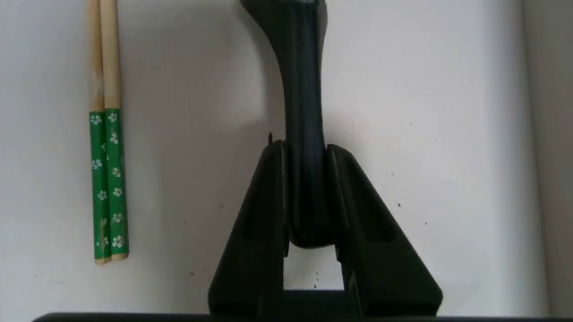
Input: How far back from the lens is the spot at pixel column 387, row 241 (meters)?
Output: 0.083
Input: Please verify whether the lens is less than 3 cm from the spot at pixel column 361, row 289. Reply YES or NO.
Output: NO
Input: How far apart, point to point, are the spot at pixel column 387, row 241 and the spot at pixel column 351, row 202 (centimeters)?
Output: 1.6
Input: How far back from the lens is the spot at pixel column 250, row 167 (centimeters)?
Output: 15.3
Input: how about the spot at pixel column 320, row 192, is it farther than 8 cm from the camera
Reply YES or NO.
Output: YES
